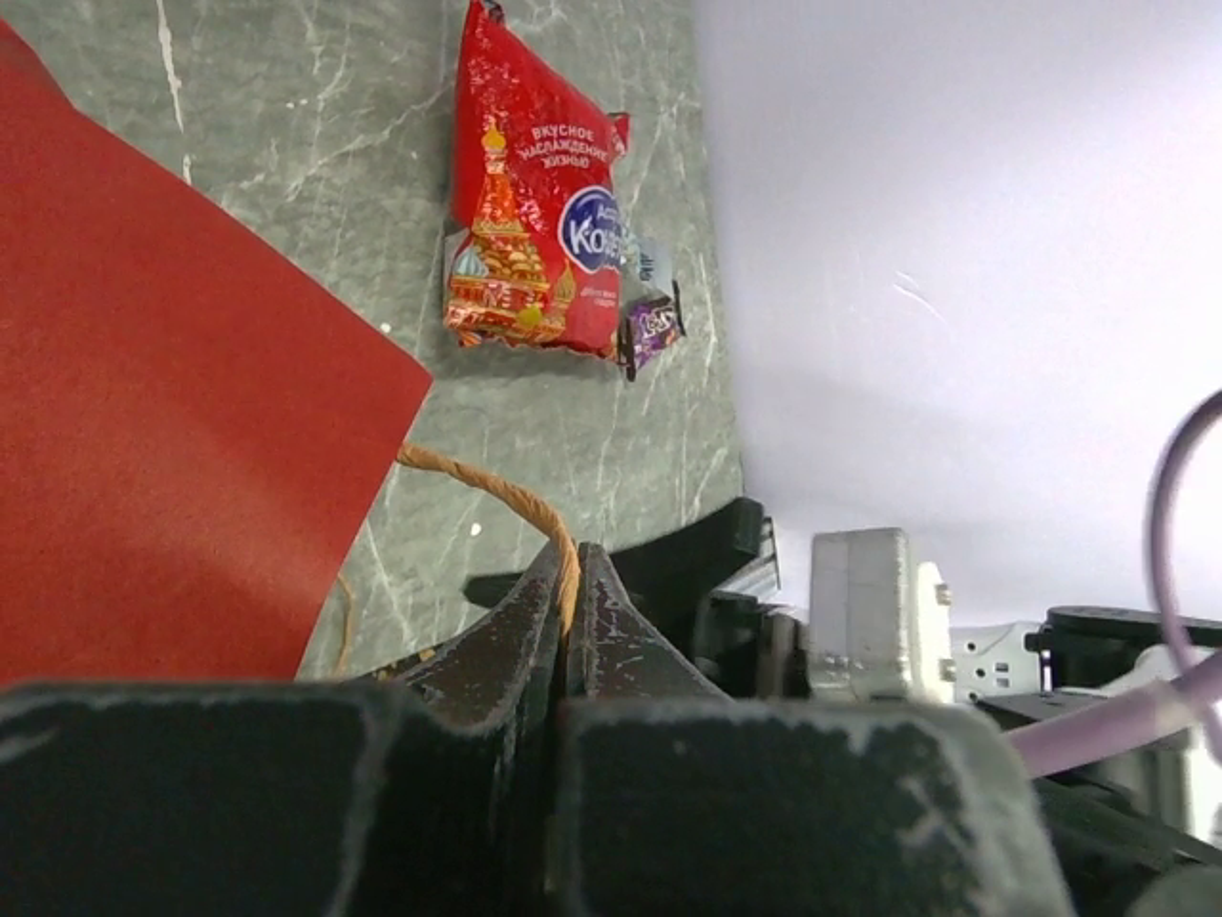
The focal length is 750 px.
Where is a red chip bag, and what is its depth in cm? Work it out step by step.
Pixel: (531, 258)
Endpoints: (528, 343), (546, 65)
Size in pixels = √((546 - 528)² + (343 - 65)²) = 279 px
Actual size ≈ 19.0 cm
Depth = focal length · actual size / size in pixels = 750 · 19.0 / 279 = 51.1 cm
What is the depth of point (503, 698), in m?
0.074
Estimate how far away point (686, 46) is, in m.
0.848
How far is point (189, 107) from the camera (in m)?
0.409
